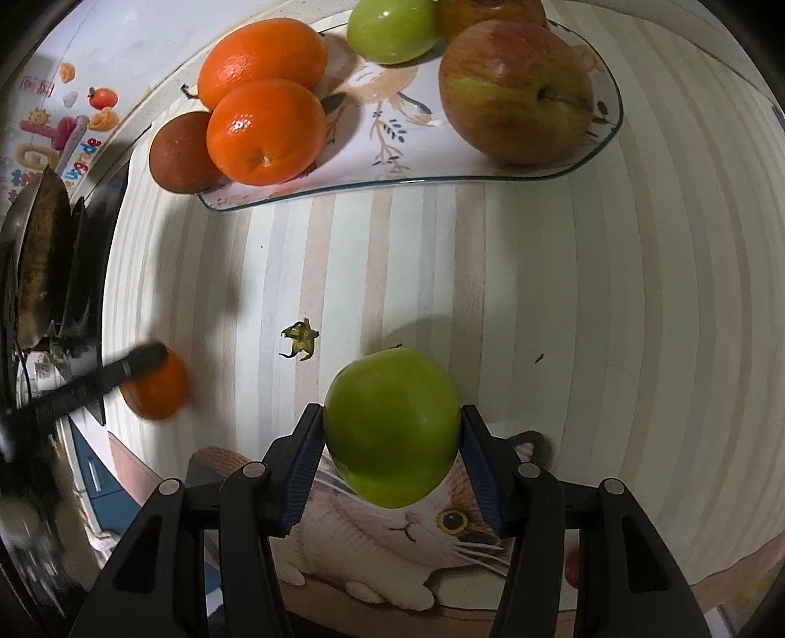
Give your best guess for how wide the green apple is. roughly 1.9 inches
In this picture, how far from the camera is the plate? roughly 5.2 inches
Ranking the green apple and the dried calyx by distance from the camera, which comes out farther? the dried calyx
